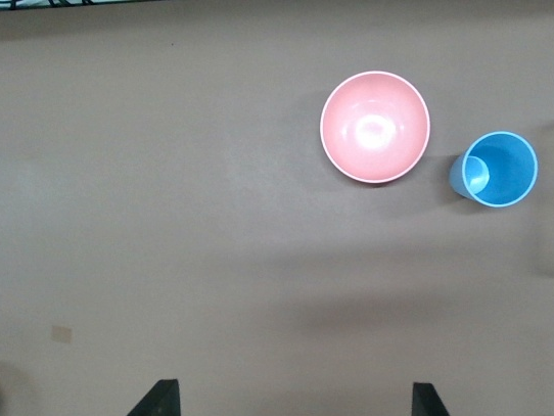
The distance separating the pink bowl seen at 374,118 from the fingertips is 44 centimetres.
